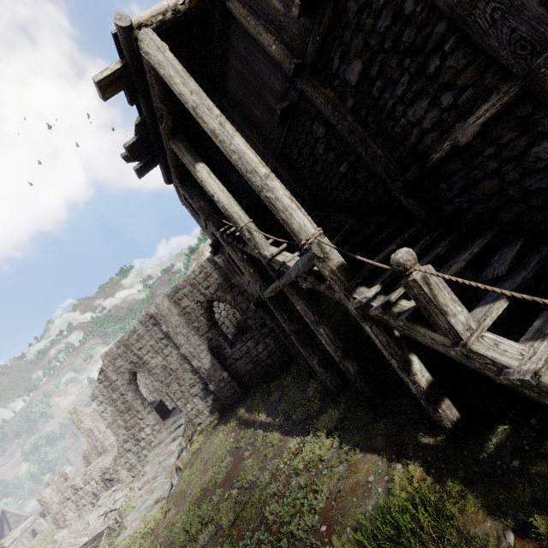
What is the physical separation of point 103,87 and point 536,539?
30.6 feet

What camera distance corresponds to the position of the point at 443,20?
3.30 meters

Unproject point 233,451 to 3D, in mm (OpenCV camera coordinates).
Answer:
(-1734, 7574, 11680)

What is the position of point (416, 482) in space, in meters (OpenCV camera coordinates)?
(2.18, 3.19, 4.19)

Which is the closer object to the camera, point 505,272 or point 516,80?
point 516,80

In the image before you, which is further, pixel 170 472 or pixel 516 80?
pixel 170 472

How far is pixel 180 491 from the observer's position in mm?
11875

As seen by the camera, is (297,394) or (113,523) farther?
(113,523)

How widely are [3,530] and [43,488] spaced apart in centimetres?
3308

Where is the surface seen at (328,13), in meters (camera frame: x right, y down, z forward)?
(0.84, -4.04, 4.25)

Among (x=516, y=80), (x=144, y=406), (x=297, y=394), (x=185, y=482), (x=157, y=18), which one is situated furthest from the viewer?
(x=144, y=406)

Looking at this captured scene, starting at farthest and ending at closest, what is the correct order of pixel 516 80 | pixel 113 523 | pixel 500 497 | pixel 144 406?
pixel 144 406 → pixel 113 523 → pixel 500 497 → pixel 516 80

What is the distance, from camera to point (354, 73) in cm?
454

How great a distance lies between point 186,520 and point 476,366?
11.4m

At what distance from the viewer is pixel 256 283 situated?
9.00m

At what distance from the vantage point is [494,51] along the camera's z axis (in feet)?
9.90

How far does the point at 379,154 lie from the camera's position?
502 centimetres

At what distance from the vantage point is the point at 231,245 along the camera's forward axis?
358 inches

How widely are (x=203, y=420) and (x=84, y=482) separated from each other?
922cm

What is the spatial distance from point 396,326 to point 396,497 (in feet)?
8.35

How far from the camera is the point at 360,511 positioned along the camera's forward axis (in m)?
4.50

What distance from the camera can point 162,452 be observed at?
14633 mm

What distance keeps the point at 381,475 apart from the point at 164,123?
879 centimetres
